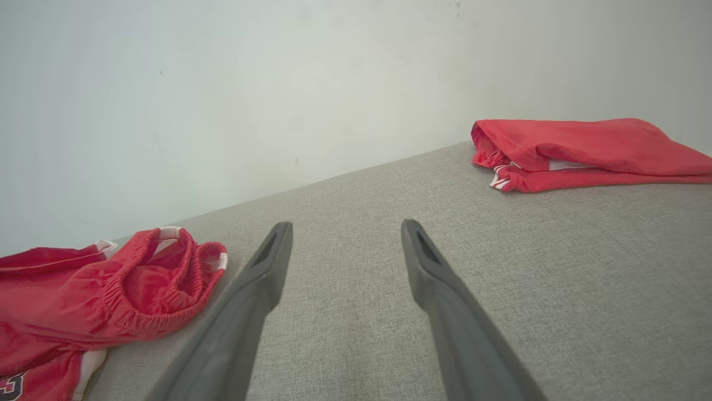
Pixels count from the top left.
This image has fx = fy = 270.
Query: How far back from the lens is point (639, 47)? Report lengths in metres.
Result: 0.500 m.
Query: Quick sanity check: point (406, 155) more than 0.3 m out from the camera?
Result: Yes.
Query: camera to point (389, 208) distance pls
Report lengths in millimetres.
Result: 309 mm.
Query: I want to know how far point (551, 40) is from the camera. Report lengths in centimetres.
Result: 49.8 cm.
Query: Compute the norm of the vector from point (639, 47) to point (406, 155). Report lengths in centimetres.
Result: 50.2 cm.
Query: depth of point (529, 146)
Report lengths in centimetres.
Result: 26.3 cm.
